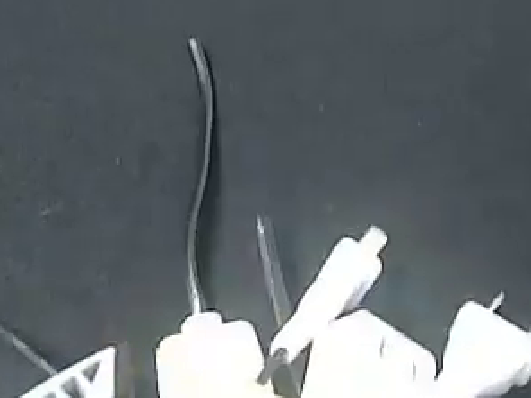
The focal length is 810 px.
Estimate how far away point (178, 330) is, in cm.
24.2
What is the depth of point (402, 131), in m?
0.27
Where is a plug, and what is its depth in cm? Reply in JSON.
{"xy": [494, 357], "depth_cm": 21.2}
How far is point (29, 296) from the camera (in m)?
0.26
